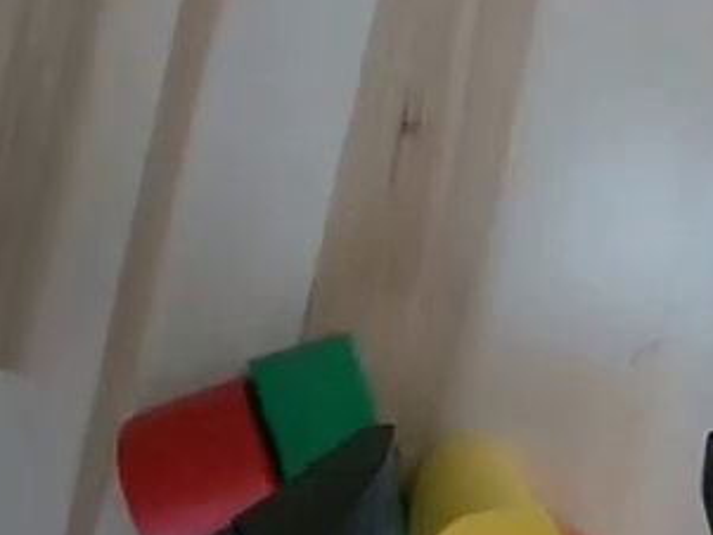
the surface at column 257, row 259 camera depth: 19 cm
the surface at column 3, row 299 distance from viewpoint: 20 cm
sensor-to-surface at column 455, row 102 distance: 19 cm
estimated depth of the surface at column 555, row 396: 19 cm
camera range to the surface at column 624, row 50: 19 cm
